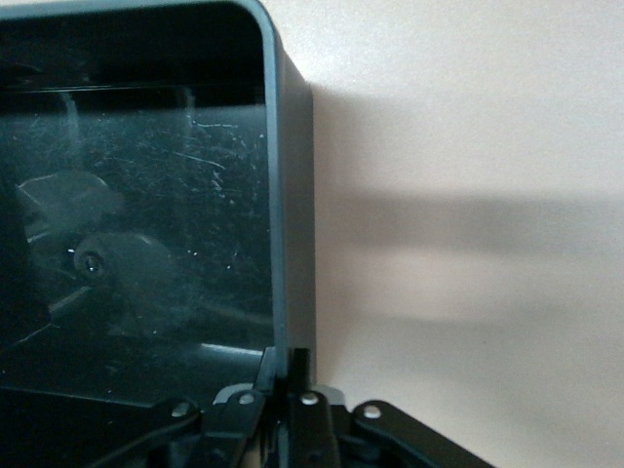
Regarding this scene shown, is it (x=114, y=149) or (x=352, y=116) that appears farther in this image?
(x=114, y=149)

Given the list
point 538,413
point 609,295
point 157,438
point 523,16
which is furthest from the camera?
point 538,413

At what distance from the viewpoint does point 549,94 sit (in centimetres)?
18.3

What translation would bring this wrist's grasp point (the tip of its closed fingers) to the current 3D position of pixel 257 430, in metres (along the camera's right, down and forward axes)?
(-0.005, -0.005, -0.059)

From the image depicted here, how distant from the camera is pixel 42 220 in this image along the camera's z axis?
24.7cm

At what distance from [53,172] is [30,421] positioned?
0.15 m

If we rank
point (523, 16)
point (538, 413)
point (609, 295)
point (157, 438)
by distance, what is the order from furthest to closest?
1. point (538, 413)
2. point (609, 295)
3. point (523, 16)
4. point (157, 438)

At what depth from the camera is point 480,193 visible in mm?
200

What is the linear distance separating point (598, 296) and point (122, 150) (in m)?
0.28

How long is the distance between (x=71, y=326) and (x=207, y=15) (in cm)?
24.3

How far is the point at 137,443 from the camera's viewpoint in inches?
3.81

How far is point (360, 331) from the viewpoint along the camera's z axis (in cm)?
23.3

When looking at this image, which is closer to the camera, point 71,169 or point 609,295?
point 609,295

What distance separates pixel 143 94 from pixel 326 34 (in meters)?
0.11

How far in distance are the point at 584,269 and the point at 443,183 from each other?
88 millimetres

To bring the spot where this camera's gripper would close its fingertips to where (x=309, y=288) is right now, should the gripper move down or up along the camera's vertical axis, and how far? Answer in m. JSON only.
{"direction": "up", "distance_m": 0.033}

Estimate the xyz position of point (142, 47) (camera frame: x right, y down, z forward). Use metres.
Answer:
(-0.067, -0.074, 0.146)

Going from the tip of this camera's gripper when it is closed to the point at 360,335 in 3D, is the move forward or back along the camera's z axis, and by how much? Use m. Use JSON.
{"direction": "forward", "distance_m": 0.069}

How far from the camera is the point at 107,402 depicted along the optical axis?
0.23 m

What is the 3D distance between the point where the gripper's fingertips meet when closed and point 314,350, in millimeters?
59

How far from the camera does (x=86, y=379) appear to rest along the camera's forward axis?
9.72 inches

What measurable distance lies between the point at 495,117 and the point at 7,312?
13.42 inches

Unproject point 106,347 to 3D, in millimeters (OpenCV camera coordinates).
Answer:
(-144, 78, 259)

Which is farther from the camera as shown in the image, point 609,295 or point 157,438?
point 609,295

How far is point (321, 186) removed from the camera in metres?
0.21

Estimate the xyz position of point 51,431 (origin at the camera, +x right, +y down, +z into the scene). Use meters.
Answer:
(-0.150, 0.112, 0.213)

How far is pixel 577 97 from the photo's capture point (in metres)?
0.18
